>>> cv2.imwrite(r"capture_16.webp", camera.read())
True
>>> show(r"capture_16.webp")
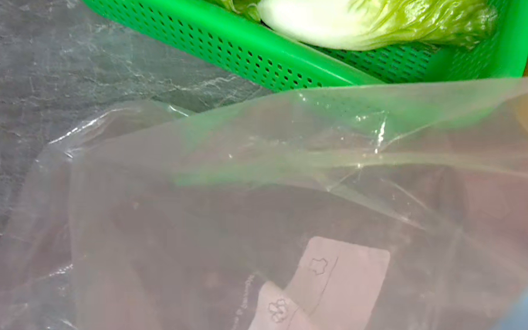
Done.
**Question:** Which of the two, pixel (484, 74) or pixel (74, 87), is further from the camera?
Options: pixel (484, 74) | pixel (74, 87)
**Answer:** pixel (74, 87)

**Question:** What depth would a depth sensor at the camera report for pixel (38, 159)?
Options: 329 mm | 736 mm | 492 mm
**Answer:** 329 mm

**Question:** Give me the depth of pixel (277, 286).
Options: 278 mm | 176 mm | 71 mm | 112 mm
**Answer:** 278 mm

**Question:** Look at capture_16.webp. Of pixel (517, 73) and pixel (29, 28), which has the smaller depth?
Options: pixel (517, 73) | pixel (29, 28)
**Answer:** pixel (517, 73)

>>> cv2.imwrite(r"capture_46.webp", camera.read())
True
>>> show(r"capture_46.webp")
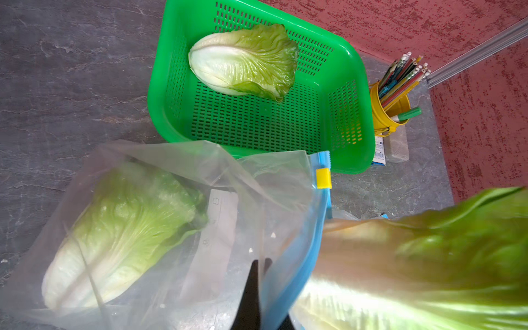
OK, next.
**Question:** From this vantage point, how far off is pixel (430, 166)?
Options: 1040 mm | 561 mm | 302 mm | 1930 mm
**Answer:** 561 mm

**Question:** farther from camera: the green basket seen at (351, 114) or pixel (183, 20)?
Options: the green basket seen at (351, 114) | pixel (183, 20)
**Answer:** the green basket seen at (351, 114)

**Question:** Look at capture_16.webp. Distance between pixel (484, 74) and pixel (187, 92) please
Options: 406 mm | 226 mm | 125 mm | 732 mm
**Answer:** 226 mm

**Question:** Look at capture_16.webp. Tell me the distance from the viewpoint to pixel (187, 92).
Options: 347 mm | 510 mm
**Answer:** 347 mm

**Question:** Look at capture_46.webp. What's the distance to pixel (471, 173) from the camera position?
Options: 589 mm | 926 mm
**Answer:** 589 mm

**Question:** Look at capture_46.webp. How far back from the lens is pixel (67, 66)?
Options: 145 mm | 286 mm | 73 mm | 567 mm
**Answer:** 286 mm

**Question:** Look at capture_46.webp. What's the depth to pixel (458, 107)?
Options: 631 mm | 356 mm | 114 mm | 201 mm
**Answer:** 631 mm

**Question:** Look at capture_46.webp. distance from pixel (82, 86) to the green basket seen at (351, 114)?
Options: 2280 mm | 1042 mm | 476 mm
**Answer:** 476 mm

